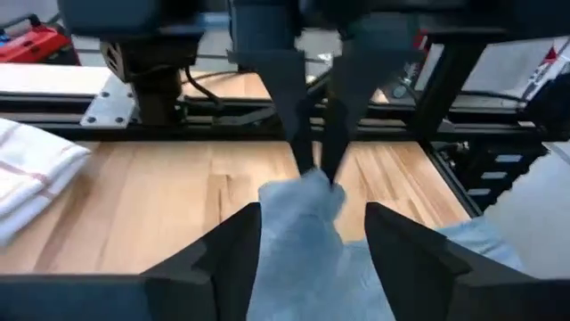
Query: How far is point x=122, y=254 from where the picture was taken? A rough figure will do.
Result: Roughly 25 centimetres
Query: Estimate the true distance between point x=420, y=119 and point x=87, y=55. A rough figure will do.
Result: Roughly 237 centimetres
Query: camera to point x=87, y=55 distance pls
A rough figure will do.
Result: Roughly 201 centimetres
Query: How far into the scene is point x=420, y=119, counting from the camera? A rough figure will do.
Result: Roughly 40 centimetres
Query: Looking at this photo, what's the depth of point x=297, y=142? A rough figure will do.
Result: Roughly 13 centimetres
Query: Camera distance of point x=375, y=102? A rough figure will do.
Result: Roughly 45 centimetres
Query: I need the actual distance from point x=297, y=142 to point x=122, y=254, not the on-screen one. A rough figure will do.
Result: Roughly 22 centimetres
